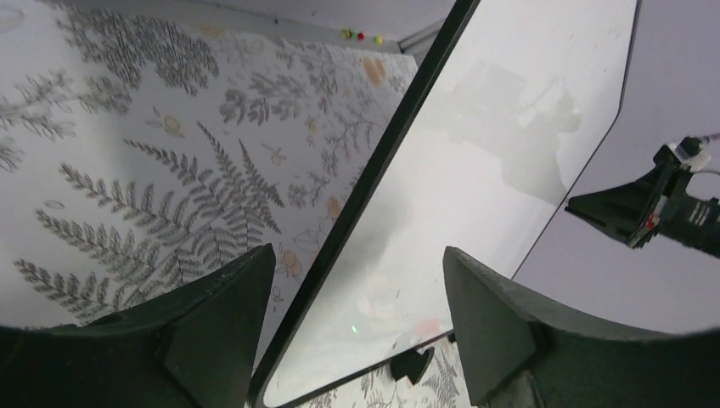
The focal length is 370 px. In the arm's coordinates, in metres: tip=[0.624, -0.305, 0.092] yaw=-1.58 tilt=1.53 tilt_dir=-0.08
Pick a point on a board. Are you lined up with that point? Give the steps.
Board: pixel (475, 144)
Where the gripper would land if lowered vertically: (356, 253)
Offset right in the image ~ 0.023 m
Offset up in the image ~ 0.053 m
Image right, in the arm's axes = (cos(yaw), sin(yaw)) = (cos(-1.58), sin(-1.58)) = (-0.009, -1.000)
Image up, in the arm's axes = (-sin(yaw), cos(yaw)) = (1.000, -0.009)
Move = offset right * image right + offset up * image up = 0.023 * (-0.009, -1.000) + 0.053 * (1.000, -0.009) = (0.053, -0.023) m
Target = tip + move = (0.624, -0.305) + (0.053, -0.023) = (0.677, -0.328) m
Distance to move = sqrt(0.053**2 + (-0.023)**2) = 0.058 m
Lined up (within 0.02 m)? 0.058 >= 0.02, so no
